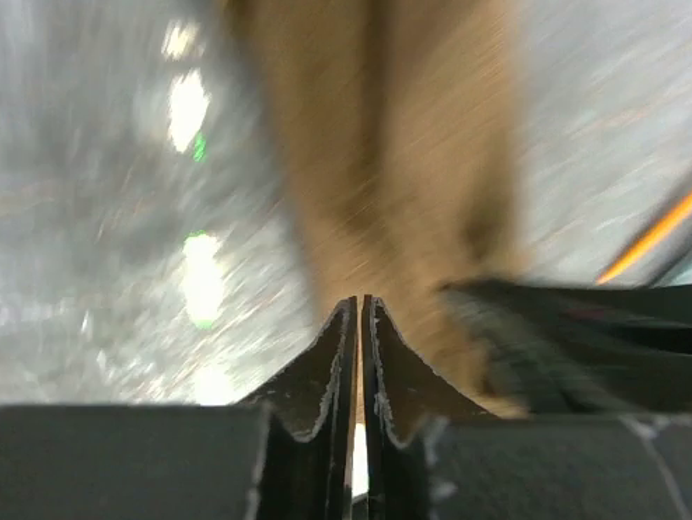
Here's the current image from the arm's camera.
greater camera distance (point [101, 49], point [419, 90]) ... point [419, 90]
